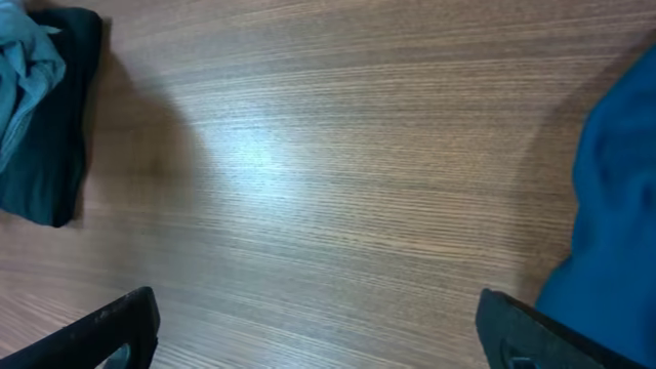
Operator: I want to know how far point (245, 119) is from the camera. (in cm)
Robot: The depth is 32.1 centimeters.
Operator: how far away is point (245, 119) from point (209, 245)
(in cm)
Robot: Roughly 12.9 centimeters in a straight line.
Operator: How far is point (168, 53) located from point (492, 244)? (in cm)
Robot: Somewhere around 37.1 centimeters.
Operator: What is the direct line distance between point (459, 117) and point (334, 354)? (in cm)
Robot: Around 21.2 centimeters, point to point.
